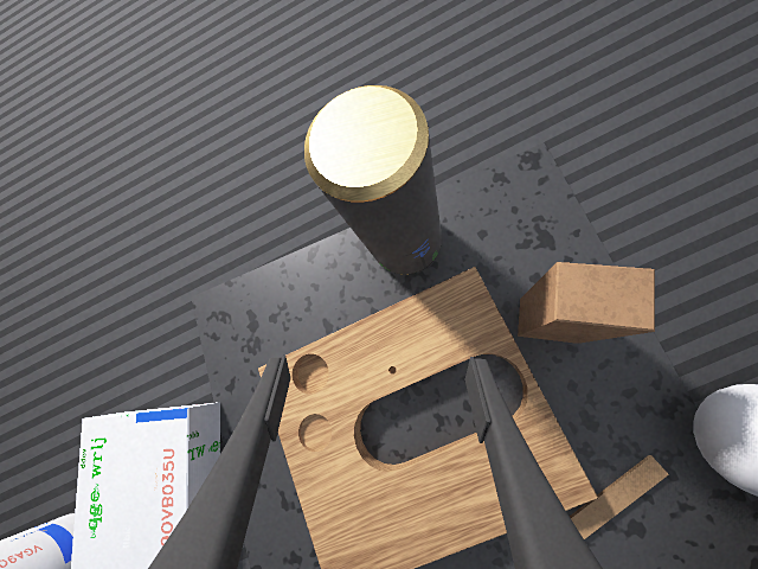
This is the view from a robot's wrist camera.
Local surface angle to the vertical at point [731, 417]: 27 degrees
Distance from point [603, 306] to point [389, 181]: 101 millimeters
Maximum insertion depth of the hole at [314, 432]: 4 millimeters
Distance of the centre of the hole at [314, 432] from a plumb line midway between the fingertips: 81 millimeters
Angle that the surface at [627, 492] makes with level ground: 0 degrees
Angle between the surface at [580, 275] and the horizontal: 0 degrees
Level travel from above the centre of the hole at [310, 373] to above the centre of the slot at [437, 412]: 90 millimeters
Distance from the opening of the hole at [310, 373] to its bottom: 10 millimeters
